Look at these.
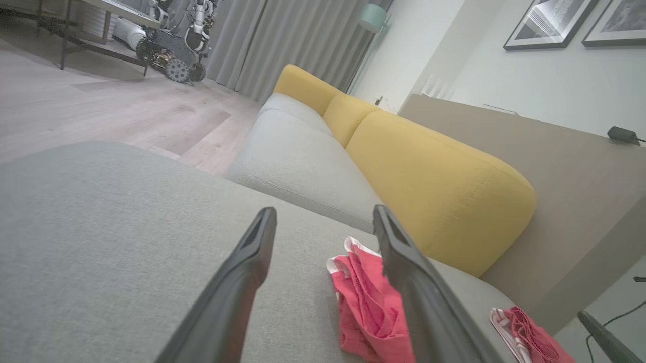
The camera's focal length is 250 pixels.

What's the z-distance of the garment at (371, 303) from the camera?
0.262 m or so.
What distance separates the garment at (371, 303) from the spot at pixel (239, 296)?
I'd say 0.228 m.
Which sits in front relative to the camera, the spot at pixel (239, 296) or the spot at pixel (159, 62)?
The spot at pixel (239, 296), it seems.
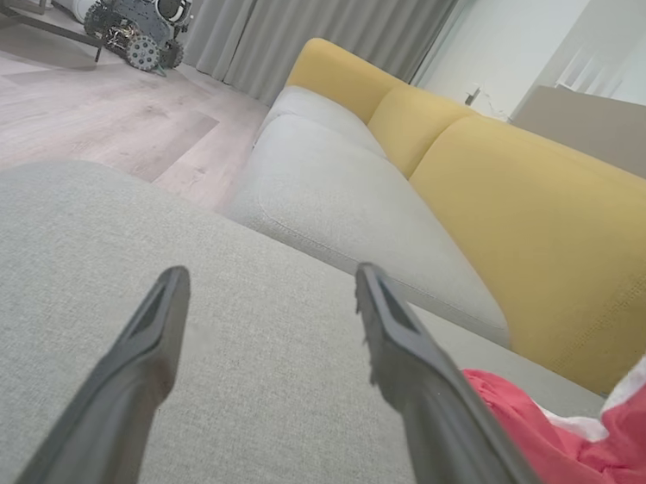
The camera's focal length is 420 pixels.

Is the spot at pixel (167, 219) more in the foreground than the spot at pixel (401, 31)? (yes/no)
yes
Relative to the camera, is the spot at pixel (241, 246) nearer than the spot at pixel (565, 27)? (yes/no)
yes
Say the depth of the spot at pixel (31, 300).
Its depth is about 0.262 m.
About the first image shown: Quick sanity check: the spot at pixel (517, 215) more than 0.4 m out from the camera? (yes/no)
yes
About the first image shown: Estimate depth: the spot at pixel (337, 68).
Depth: 3.479 m.
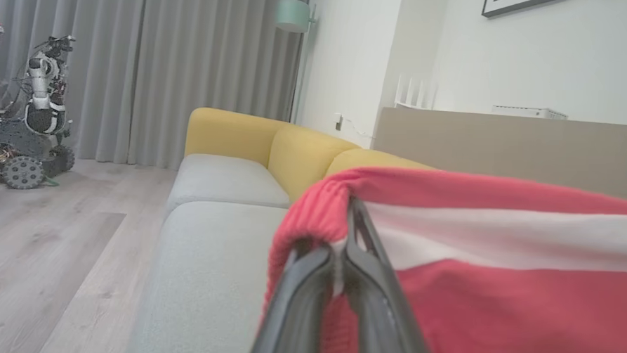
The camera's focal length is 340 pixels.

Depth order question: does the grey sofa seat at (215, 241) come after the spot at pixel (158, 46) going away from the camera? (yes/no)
no
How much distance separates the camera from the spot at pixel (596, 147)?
Close to 0.756 m.
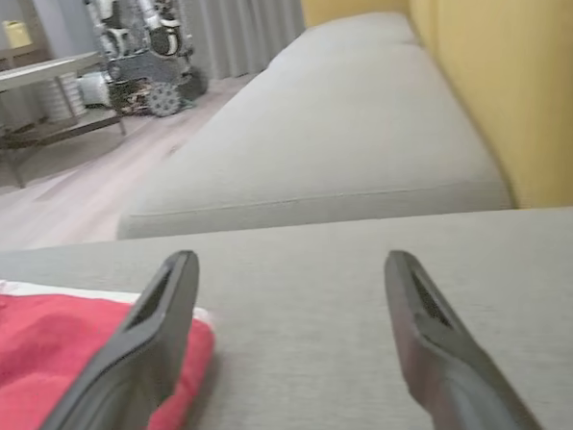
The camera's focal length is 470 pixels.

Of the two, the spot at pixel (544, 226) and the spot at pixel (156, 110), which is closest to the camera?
I'd say the spot at pixel (544, 226).
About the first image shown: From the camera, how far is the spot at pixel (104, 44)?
Looks like 2.256 m.
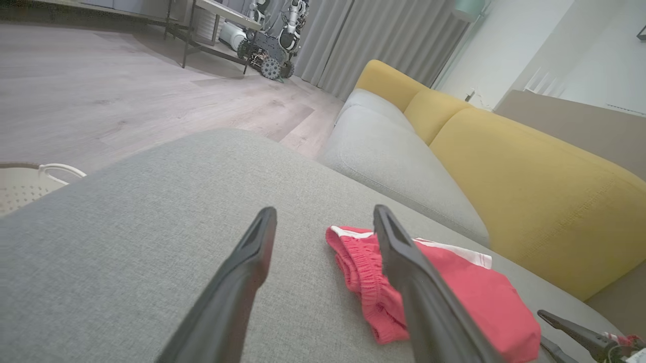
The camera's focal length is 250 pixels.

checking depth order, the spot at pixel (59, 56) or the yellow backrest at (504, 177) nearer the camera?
Looks like the yellow backrest at (504, 177).
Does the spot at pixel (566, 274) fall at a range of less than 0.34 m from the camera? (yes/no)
no
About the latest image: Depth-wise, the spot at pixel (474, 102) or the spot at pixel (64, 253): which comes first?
The spot at pixel (64, 253).
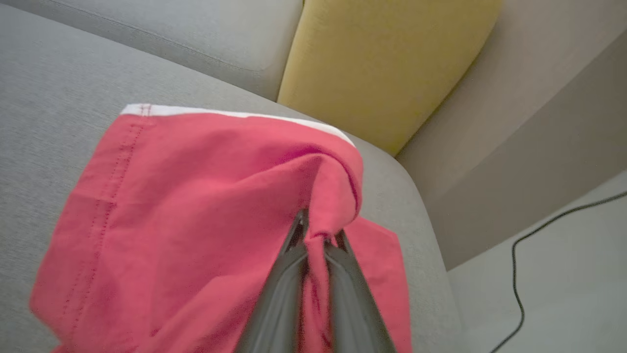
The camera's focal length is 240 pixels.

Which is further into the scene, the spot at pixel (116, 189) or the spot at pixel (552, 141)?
The spot at pixel (552, 141), I'd say.
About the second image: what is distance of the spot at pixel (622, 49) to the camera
Roughly 1.837 m from the viewpoint.
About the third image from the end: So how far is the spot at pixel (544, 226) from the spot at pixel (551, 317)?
Around 0.136 m, point to point.
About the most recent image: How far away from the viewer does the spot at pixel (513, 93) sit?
About 0.327 m from the camera.
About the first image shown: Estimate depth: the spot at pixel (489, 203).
It's roughly 0.710 m from the lens.
